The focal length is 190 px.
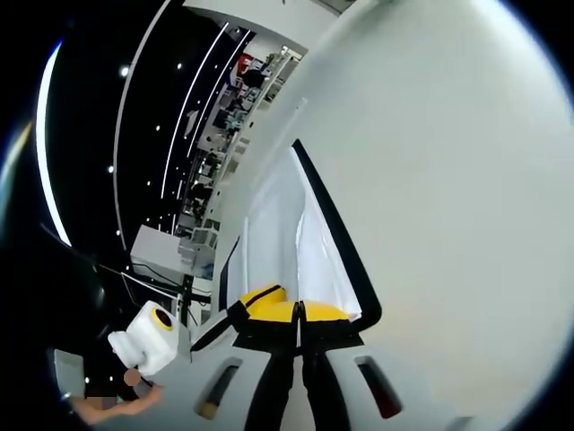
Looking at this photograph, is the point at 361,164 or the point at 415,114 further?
the point at 361,164

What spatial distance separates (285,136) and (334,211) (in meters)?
0.316

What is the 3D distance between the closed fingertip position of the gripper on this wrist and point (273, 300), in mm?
68

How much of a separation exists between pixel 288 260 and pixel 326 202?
0.081 metres

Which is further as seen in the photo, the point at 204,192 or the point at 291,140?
the point at 204,192

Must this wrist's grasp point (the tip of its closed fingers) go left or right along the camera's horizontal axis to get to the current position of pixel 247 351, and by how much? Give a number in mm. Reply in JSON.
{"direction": "left", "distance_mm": 22}

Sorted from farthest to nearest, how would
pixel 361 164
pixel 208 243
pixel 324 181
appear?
pixel 208 243 > pixel 324 181 > pixel 361 164

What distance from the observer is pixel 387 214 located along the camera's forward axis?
12.9 cm

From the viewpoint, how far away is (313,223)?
194 millimetres

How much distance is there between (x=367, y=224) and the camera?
14.4 cm

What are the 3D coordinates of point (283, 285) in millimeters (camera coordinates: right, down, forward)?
(-13, 75, 208)

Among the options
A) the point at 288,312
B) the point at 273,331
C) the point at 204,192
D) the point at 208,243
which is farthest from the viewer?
the point at 204,192

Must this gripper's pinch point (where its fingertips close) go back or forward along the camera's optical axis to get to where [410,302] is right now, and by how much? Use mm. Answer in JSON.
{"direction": "back", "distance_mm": 33}

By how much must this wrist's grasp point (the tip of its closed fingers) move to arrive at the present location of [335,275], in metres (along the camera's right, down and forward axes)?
(0.029, -0.017, 0.021)

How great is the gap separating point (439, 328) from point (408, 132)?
0.146 metres

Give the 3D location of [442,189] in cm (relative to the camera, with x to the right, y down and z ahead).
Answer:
(9.4, -1.9, 9.3)

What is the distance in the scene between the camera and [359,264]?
0.448 feet

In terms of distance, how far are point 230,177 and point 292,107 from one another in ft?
8.323

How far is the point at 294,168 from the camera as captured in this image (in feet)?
0.974

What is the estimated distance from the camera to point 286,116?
491 millimetres

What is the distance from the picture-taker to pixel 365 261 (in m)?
0.133

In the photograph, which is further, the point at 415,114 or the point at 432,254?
the point at 415,114

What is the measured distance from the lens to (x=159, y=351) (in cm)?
9.9

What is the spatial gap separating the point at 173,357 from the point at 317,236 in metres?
0.179

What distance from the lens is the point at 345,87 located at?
240mm

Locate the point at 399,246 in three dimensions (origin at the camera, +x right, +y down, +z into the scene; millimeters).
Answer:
(70, 18, 113)

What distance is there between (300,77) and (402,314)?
74.3 cm
